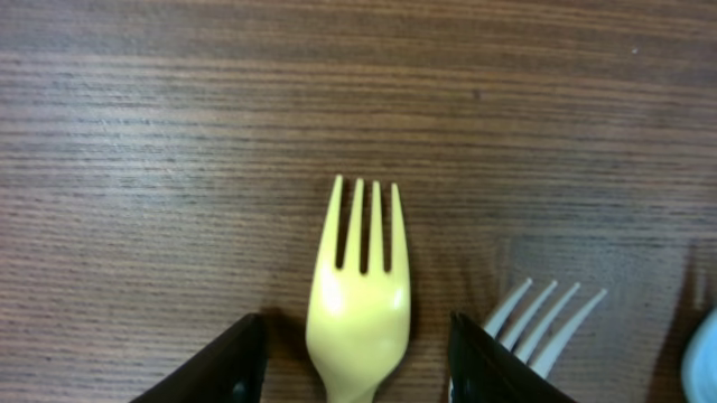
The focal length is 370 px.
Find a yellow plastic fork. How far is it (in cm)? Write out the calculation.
Position in the image: (360, 302)
Opposite edges: (313, 287), (409, 297)
Apparent size = √((409 − 313)² + (297 − 287)²) = 97 px
Real size ≈ 2.6 cm
Distance = focal length × real size / apparent size = 370 × 2.6 / 97 = 9.9 cm
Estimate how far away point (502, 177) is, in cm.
10.7
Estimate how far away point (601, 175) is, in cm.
11.0
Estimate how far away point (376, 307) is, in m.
0.094
